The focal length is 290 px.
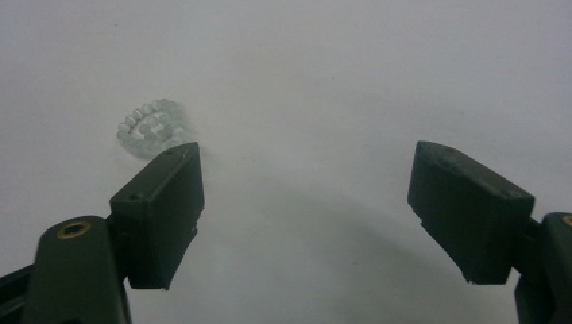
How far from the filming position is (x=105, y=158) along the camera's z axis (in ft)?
0.519

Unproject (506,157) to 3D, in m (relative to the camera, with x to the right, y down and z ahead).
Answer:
(0.102, -0.002, 0.135)

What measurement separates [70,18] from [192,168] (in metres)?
0.216

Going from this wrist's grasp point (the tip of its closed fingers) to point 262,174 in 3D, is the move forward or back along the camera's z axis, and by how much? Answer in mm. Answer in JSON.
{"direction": "forward", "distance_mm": 31}

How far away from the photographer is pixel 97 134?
0.167m

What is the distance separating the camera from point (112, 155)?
0.520 ft

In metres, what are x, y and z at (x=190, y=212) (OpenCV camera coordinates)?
(-0.029, 0.016, 0.091)

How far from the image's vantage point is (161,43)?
0.197 meters

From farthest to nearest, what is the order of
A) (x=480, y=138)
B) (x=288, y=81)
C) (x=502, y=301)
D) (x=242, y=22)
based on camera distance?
(x=242, y=22), (x=288, y=81), (x=480, y=138), (x=502, y=301)

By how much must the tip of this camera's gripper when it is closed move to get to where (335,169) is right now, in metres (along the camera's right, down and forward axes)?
(0.015, -0.003, 0.029)

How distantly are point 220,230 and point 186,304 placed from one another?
3.3 cm

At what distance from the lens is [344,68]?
16.9 cm

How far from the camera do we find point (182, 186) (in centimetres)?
8.6

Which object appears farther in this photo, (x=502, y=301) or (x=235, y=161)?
(x=235, y=161)

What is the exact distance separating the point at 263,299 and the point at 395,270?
0.179 feet

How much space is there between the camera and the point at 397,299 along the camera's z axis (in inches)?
4.46

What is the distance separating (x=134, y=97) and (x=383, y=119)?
5.72 inches

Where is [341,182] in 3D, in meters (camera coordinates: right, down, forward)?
(0.026, 0.010, 0.138)

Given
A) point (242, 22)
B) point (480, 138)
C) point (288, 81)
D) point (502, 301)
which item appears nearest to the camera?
point (502, 301)

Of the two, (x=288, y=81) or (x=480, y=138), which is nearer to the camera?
(x=480, y=138)

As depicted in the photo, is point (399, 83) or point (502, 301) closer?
point (502, 301)

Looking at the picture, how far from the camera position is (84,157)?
0.526 ft

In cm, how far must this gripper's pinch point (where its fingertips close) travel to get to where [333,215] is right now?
2.8

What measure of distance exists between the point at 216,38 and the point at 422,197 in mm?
163

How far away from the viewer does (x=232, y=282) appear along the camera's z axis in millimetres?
122

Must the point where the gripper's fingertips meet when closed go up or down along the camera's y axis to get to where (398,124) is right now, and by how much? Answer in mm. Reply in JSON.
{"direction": "up", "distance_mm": 25}
